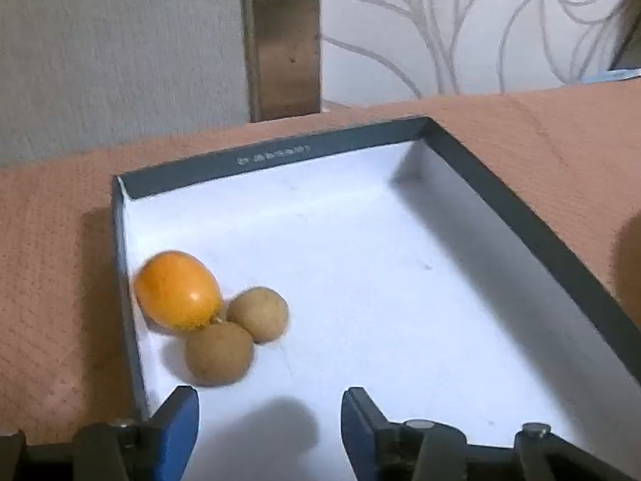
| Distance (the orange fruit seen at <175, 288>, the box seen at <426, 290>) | 0.112 m |
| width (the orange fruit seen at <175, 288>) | 0.035 m |
